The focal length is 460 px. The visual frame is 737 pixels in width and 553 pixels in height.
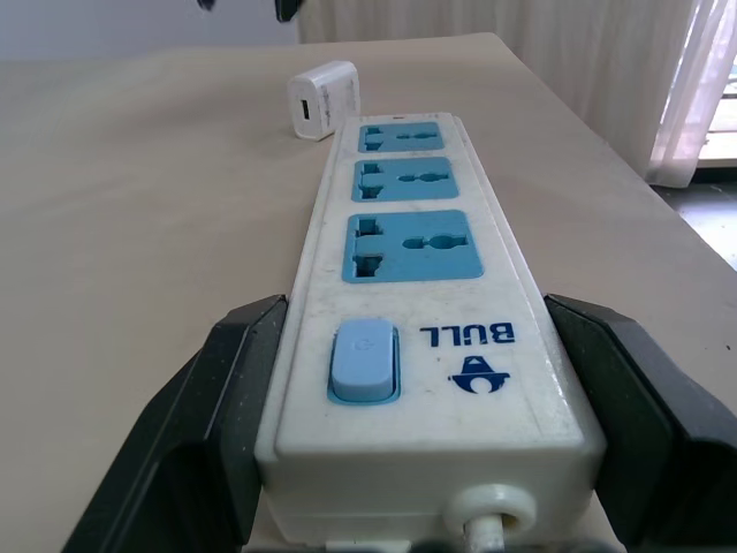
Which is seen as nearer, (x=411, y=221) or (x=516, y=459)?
(x=516, y=459)

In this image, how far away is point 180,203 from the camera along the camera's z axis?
0.734 feet

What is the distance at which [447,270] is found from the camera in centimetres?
10.5

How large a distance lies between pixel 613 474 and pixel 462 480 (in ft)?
0.075

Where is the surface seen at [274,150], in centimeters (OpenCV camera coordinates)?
(-5.8, -7.9, 27.9)

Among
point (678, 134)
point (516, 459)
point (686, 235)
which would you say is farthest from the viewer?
point (678, 134)

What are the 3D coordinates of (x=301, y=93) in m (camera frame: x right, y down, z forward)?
(-0.040, -0.109, 0.267)

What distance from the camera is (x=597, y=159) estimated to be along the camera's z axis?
239mm

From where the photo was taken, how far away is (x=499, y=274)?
103 mm

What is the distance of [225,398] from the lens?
0.212 feet

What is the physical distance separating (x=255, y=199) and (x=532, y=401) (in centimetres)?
17.9

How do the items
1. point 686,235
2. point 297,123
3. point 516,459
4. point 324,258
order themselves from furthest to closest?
point 297,123 > point 686,235 > point 324,258 > point 516,459

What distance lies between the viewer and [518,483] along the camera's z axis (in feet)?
0.230

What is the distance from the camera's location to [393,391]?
3.00 inches

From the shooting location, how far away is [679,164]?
1090mm

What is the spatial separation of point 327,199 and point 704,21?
3.894ft

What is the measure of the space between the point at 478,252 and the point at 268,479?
0.228 feet

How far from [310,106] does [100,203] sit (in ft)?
0.415

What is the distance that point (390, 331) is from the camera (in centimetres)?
8.4

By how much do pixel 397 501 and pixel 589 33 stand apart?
4.187ft

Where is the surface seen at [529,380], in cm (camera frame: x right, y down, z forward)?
(2.7, 1.7, 7.7)

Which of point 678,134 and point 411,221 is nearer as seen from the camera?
point 411,221

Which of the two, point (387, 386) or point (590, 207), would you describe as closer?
point (387, 386)
